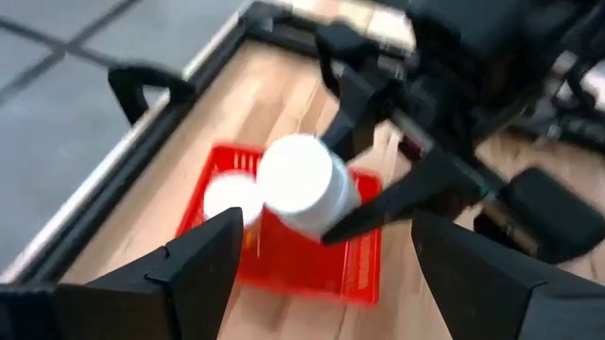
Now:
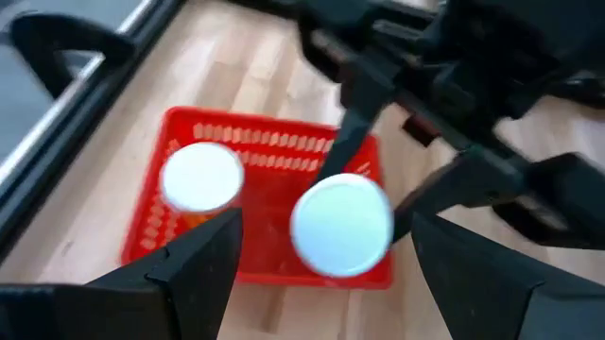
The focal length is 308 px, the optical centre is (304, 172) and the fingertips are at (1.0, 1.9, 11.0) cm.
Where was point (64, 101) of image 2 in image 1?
[137, 130]
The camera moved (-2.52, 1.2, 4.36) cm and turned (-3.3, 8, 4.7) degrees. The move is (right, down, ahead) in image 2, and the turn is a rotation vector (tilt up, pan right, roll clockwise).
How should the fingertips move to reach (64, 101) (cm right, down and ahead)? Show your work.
In image 1: (137, 130)
Lens distortion: small
Corrected for the turn = (137, 130) rotated by (3.3, -8, -4.7) degrees = (70, 124)
Disparity in y = 124 - 101 = 23 px
Pixels from centre = 124 - 172 = -48 px
Depth = (focal length × move down - pixels from centre × move ahead) / disparity = (308 × 1.2 - (-48) × 4.36) / 23 = (369.6 - (-209.28)) / 23 = 578.88 / 23 = 25.2 cm
Right of the camera ≈ -19.9 cm
Down from the camera ≈ -5.9 cm
Offset = (right, down, depth) - fingertips = (-19.9, -5.9, 25.2) - (1.0, 1.9, 11.0) = (-20.9, -7.8, 14.2) cm
Between the fingers? no
